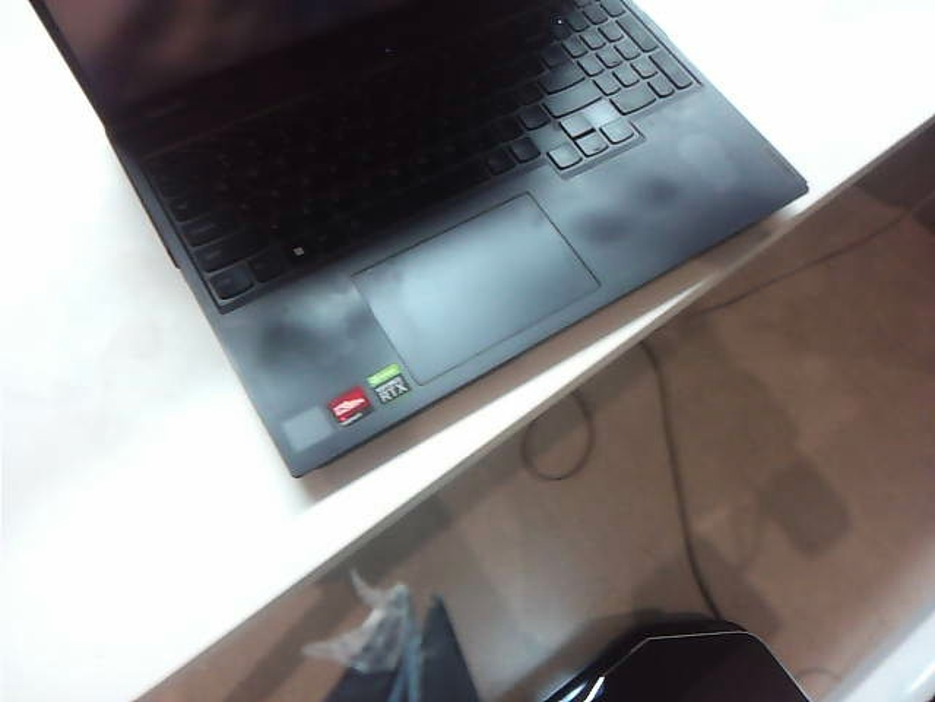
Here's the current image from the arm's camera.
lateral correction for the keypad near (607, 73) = Right
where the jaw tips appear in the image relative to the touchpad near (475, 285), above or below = Below
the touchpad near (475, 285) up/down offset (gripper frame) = 3in down
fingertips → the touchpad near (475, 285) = 11in
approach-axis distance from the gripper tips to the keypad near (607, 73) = 17in
